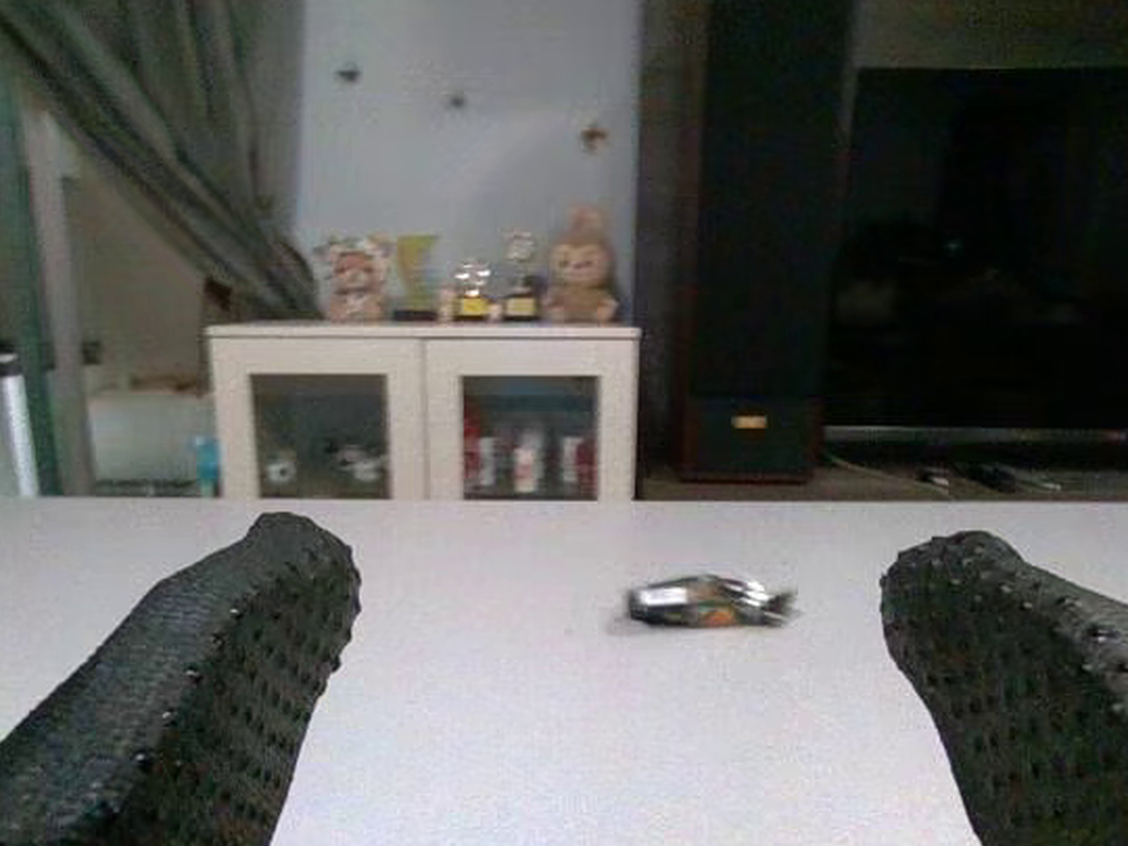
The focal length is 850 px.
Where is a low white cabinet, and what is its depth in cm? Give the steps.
Location: (423, 408)
Endpoints: (215, 410), (637, 413)
Apparent size = √((637 − 215)² + (413 − 410)²) = 422 px
Actual size ≈ 66.8 cm
Depth = focal length × actual size ÷ apparent size = 850 × 66.8 ÷ 422 = 134.5 cm
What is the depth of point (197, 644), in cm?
6.9
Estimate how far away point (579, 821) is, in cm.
39.5
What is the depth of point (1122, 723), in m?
0.07
